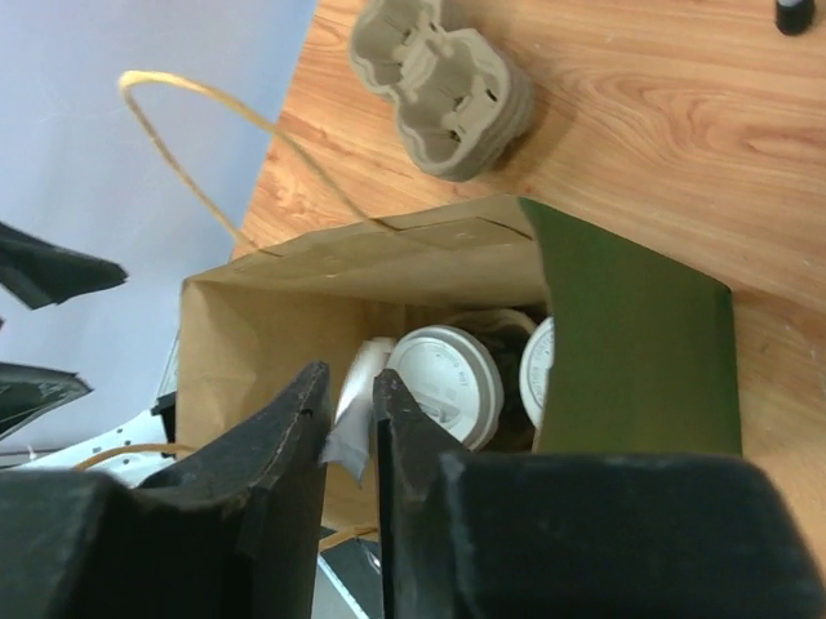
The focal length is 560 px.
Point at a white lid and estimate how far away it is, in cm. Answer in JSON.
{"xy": [440, 360], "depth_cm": 35.8}
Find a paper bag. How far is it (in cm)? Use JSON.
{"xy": [649, 315], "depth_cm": 23.2}
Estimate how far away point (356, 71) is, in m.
0.53
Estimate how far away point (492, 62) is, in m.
0.42
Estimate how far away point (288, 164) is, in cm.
72.4
